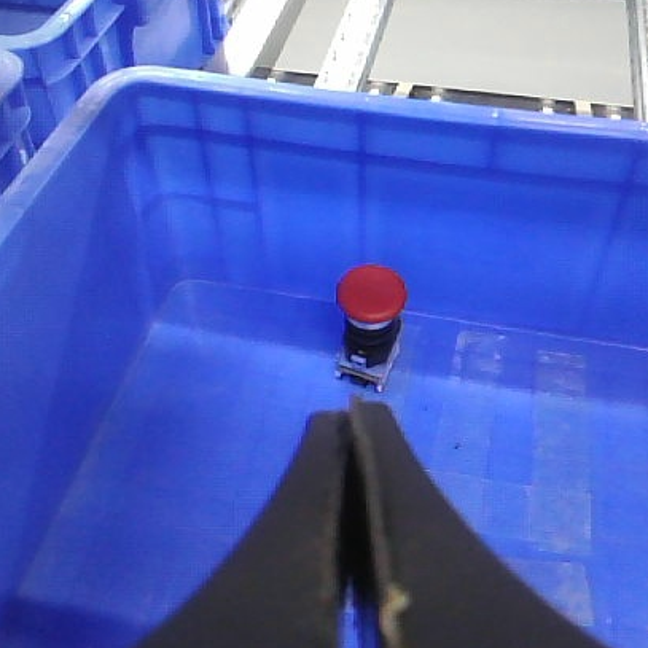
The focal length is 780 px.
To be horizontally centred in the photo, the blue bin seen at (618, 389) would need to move left.
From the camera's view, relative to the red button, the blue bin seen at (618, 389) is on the right.
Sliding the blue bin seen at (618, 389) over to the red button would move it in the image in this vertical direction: up.
